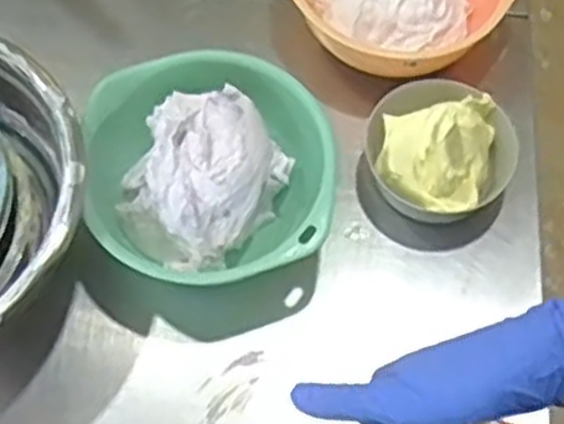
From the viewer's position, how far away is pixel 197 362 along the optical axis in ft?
2.166

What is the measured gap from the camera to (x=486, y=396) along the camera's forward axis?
0.432 metres

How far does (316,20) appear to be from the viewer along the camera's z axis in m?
0.716

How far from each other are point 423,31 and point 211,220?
9.80 inches

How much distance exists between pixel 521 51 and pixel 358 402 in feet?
1.404

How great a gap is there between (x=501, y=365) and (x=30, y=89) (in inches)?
15.76

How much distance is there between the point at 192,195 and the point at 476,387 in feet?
0.883

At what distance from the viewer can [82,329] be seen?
0.674 m

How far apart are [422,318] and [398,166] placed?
11.7 centimetres

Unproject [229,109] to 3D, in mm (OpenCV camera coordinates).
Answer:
(-38, -76, 658)

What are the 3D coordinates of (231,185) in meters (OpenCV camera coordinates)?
(-0.036, -0.019, 0.637)

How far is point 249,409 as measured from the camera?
0.652 meters

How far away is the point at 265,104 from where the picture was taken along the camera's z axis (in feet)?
2.288

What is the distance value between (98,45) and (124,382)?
1.008ft

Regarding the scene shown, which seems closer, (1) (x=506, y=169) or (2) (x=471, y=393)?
(2) (x=471, y=393)

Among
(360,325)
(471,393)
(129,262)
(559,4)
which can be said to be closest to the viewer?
(471,393)

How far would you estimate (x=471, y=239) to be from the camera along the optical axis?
70.1 cm

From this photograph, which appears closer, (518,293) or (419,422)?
(419,422)

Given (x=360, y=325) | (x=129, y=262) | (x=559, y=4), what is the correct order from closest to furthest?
(x=129, y=262)
(x=360, y=325)
(x=559, y=4)

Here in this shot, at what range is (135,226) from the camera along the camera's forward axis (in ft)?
2.200

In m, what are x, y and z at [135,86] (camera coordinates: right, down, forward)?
(-0.112, -0.096, 0.681)

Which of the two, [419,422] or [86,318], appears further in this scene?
[86,318]

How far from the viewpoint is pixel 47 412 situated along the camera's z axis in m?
0.643
